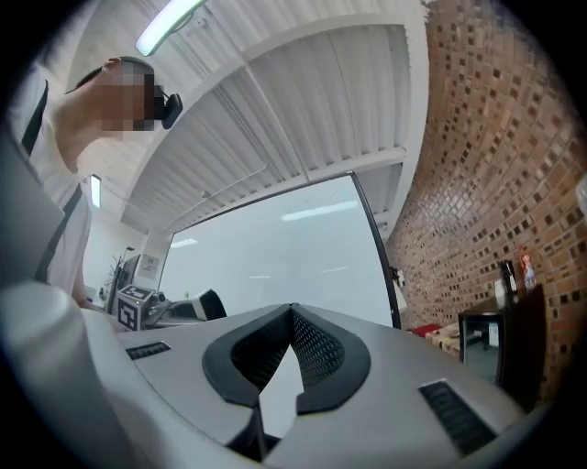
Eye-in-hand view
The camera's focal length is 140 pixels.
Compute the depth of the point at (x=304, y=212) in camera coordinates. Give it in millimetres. 515 millimetres.
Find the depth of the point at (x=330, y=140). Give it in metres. 1.534 metres.
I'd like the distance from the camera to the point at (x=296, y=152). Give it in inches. 65.7 inches.
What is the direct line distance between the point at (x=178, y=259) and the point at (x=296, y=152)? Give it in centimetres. 173.6 centimetres.
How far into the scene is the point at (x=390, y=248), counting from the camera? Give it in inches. 116.3 inches.
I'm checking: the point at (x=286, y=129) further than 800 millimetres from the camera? Yes.
